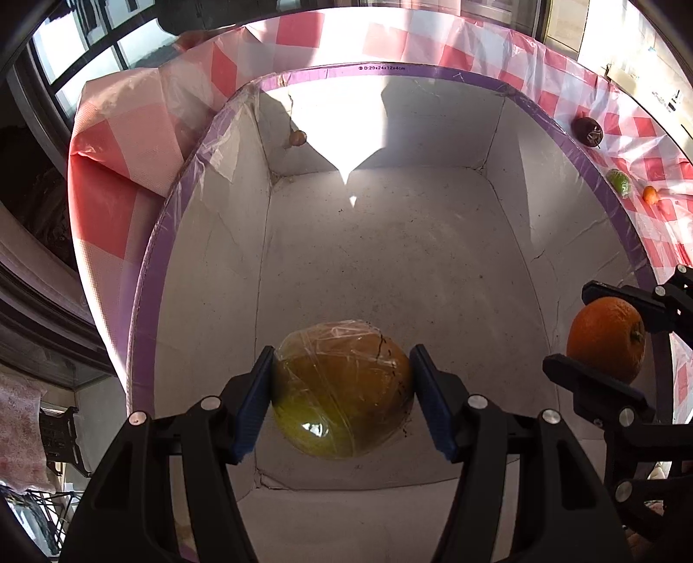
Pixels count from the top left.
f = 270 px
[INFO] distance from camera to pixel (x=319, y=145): 0.239 metres
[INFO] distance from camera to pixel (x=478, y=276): 0.204 metres
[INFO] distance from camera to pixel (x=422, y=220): 0.231 metres
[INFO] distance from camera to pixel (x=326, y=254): 0.221 metres
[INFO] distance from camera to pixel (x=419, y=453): 0.151 metres
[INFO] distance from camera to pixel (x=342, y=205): 0.242 metres
